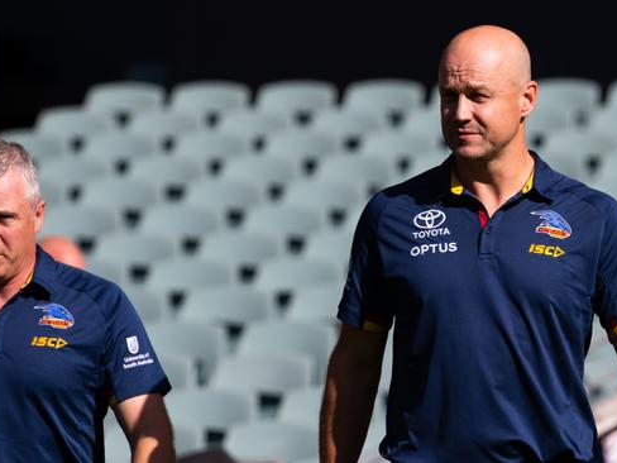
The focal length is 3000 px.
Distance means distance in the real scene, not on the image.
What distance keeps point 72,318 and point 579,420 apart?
1037mm

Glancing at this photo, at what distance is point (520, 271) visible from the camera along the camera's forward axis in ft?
19.2

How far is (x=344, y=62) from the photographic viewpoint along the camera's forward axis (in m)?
24.3

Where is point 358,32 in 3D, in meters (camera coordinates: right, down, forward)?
(0.40, -1.60, 24.14)

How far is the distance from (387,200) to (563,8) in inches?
639

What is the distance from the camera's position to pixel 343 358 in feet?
20.6

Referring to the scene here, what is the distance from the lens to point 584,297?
591 cm

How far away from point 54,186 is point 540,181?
13.8 meters

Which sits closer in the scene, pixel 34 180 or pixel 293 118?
pixel 34 180

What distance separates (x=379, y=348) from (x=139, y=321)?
51 centimetres

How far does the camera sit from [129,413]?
19.9 feet

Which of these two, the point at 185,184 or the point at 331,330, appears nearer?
the point at 331,330

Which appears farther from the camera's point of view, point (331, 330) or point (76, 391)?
point (331, 330)

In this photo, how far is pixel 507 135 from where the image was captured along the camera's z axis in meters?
5.94

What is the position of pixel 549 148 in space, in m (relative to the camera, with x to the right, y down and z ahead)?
(1.47, -0.51, 18.35)

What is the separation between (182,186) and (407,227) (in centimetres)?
1414

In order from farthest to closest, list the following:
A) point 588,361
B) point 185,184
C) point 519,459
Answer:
point 185,184 > point 588,361 > point 519,459

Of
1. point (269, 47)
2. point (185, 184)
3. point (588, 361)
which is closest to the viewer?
point (588, 361)

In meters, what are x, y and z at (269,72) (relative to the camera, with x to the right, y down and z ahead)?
(-0.32, -1.32, 24.91)

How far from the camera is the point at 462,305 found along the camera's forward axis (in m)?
5.86

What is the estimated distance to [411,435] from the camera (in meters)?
5.96

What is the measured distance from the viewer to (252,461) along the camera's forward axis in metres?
8.92

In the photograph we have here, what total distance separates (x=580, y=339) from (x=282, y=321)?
27.0 ft
